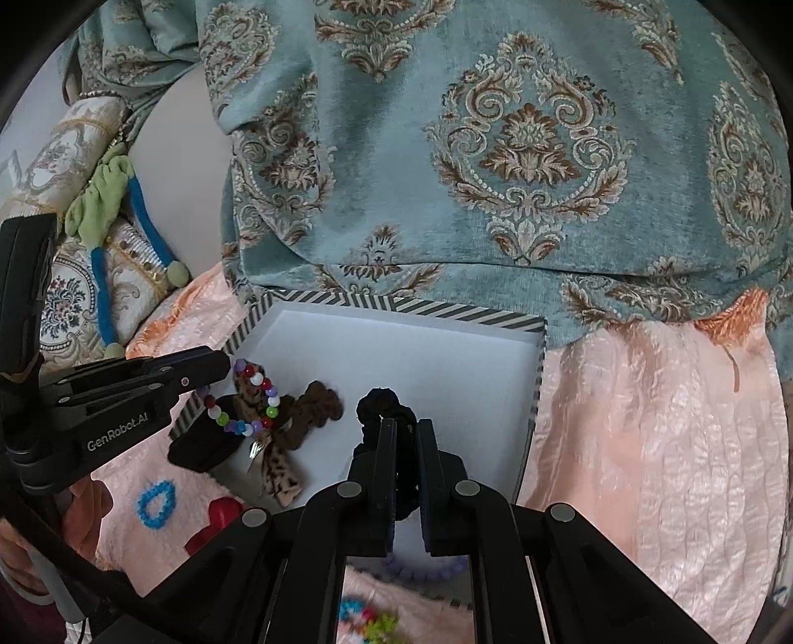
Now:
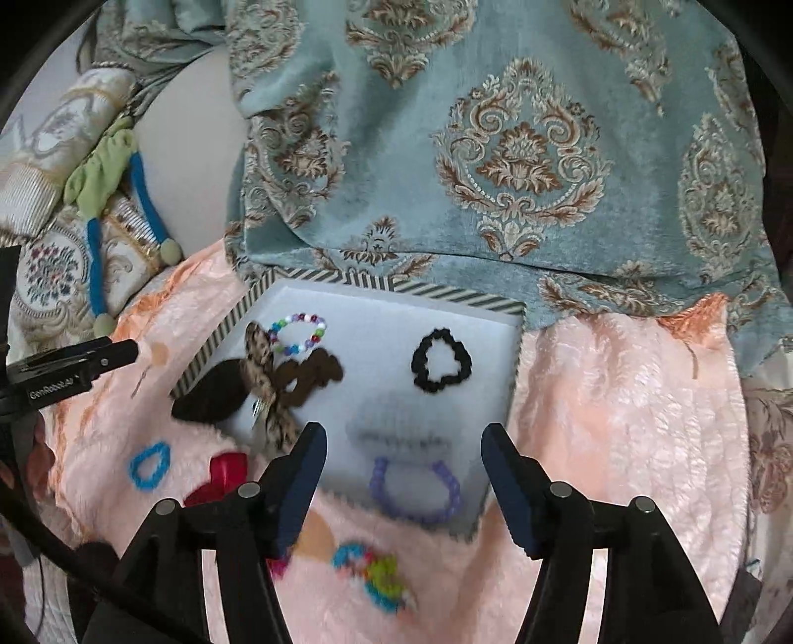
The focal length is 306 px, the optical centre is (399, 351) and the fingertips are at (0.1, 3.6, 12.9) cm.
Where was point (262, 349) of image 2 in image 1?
[254, 387]
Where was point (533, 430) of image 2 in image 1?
[556, 472]
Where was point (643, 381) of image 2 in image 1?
[681, 403]
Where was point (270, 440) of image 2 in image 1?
[266, 487]
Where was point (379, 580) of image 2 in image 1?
[375, 638]
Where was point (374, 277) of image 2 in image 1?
[374, 296]
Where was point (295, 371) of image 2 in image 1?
[291, 409]
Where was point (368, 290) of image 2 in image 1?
[369, 310]
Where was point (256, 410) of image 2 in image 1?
[253, 453]
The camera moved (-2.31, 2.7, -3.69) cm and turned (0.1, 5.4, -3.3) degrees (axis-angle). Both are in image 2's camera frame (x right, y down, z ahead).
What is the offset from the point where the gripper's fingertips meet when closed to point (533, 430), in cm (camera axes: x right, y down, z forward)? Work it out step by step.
Match in image 1: (556, 472)
Lens distortion: too large to triangulate
Depth ≈ 22.2 cm
Right of the camera ≈ 10.7 cm
Down from the camera ≈ 6.3 cm
Offset = (right, down, depth) - fingertips = (10.7, 6.3, 22.2) - (0.1, 3.6, 12.9) = (10.6, 2.7, 9.3) cm
Is that point where the fingertips would close? no
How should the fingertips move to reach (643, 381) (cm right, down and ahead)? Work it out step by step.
Match in image 1: (681, 403)
Lens distortion: too large to triangulate
Depth ≈ 23.0 cm
Right of the camera ≈ 24.1 cm
Down from the camera ≈ 2.9 cm
Offset = (right, down, depth) - fingertips = (24.1, 2.9, 23.0) - (0.1, 3.6, 12.9) = (24.0, -0.7, 10.1) cm
Is that point where the fingertips would close? no
